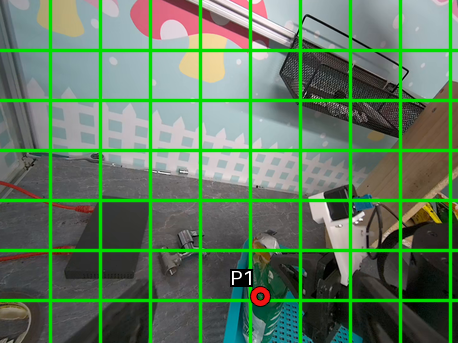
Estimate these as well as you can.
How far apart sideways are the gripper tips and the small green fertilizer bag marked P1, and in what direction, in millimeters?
Right: 13 mm

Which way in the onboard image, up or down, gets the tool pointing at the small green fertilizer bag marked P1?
Down

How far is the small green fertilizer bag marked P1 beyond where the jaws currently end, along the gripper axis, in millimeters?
Approx. 124 mm

